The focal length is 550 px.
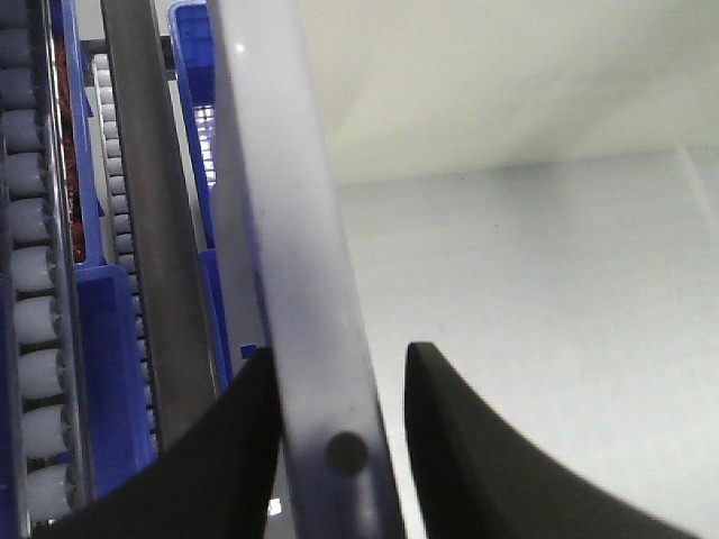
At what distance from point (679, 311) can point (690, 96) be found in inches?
5.34

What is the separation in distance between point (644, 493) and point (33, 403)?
0.351m

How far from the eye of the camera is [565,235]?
0.361 metres

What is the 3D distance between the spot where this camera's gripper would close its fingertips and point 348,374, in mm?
31

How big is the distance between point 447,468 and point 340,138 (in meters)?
0.216

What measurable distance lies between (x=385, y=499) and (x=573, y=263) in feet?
0.996

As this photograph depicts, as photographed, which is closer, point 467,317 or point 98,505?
point 98,505

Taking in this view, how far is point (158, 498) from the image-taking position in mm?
66

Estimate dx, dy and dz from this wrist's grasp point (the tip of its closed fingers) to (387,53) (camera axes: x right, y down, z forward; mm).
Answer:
(15, -103, 92)

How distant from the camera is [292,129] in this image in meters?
0.101

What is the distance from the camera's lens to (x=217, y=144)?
14.6cm

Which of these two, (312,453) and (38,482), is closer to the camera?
(312,453)

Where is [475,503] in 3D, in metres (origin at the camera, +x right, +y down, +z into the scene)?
(0.015, 0.031, 0.066)

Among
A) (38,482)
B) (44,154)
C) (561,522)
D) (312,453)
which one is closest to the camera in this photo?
(561,522)

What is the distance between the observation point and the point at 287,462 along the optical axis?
86 millimetres

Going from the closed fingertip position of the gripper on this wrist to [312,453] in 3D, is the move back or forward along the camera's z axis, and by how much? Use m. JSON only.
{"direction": "back", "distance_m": 0.034}

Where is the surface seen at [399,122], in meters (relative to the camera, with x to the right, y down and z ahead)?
(0.026, -0.060, 0.272)

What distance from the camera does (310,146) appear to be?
0.102 m

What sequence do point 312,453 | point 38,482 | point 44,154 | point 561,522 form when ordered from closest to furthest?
point 561,522, point 312,453, point 38,482, point 44,154

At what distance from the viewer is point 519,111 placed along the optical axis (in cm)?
29.1

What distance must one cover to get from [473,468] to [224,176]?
93 millimetres

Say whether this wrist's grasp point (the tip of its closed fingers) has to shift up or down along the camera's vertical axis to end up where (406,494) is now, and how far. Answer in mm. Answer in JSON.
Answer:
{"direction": "down", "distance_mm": 99}

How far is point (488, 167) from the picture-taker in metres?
0.358

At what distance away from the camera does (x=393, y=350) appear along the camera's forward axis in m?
0.310

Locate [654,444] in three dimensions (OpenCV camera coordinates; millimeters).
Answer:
(182, 118, 329)

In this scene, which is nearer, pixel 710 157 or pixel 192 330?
pixel 192 330

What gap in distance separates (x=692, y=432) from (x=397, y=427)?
188 millimetres
